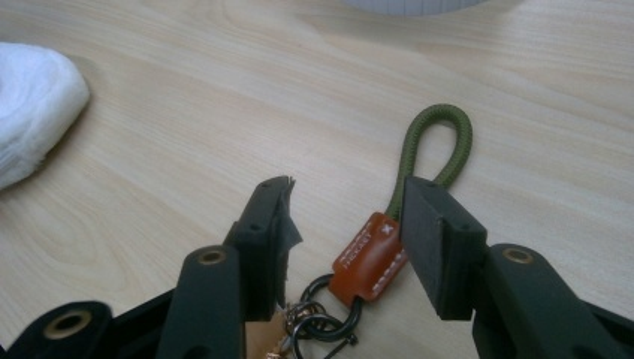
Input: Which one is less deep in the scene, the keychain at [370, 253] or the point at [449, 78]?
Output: The keychain at [370, 253]
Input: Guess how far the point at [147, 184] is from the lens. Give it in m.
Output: 0.20 m
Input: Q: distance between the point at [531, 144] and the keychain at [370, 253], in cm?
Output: 9 cm
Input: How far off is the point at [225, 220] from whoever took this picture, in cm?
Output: 17 cm
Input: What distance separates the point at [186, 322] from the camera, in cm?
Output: 5 cm
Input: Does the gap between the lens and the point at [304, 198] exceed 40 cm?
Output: Nope
